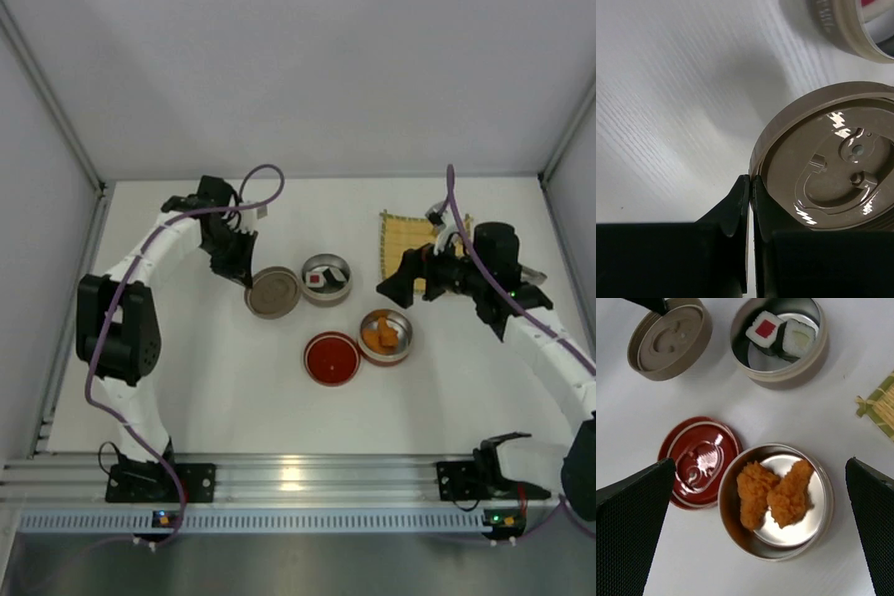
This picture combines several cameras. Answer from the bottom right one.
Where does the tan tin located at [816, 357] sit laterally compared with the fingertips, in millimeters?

Right by 59 mm.

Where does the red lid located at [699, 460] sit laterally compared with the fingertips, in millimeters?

Left by 80 mm.

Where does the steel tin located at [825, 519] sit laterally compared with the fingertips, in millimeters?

Right by 58 mm.

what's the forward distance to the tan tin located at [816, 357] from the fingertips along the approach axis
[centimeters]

17.3 cm.

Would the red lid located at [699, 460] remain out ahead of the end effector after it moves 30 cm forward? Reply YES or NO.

NO.

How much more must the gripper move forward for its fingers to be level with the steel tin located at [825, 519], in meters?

0.019 m.

